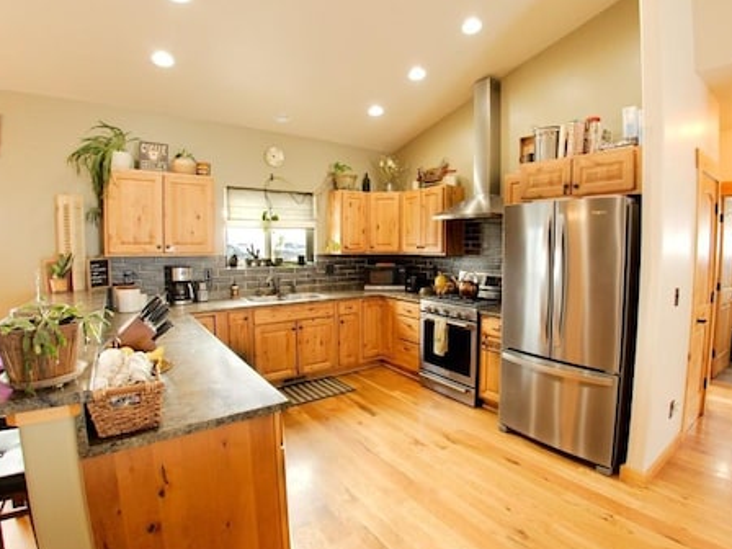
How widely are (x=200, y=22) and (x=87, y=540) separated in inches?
123

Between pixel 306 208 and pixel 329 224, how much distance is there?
1.16 ft

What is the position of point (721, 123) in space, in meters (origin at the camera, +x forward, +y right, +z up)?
(3.45, 3.53, 1.50)

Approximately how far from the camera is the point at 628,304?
2367 millimetres

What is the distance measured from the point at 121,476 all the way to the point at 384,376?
333 centimetres

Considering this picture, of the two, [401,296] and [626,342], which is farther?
[401,296]

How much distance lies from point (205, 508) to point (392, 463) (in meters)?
1.52

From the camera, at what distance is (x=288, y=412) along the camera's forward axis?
12.3ft

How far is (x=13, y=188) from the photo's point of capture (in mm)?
3765

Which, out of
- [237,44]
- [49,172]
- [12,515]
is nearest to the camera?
[12,515]

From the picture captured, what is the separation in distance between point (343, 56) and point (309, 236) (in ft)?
7.46

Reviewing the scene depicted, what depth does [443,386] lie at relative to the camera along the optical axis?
12.9 feet

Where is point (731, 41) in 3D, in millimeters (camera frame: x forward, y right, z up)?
(2320, 2455, 1565)

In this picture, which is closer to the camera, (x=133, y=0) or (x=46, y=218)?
(x=133, y=0)

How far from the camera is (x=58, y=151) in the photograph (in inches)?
152

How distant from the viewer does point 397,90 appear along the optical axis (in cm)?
403

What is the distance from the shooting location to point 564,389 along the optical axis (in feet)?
8.72

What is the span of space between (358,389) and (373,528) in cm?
203

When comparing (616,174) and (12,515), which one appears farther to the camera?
(616,174)

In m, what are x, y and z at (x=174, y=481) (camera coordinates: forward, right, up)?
(1.52, -0.66, -0.73)

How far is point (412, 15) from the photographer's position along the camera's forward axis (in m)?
2.98

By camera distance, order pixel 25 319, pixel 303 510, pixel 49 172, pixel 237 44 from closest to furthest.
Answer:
pixel 25 319 → pixel 303 510 → pixel 237 44 → pixel 49 172

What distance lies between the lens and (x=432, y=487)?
2484 millimetres
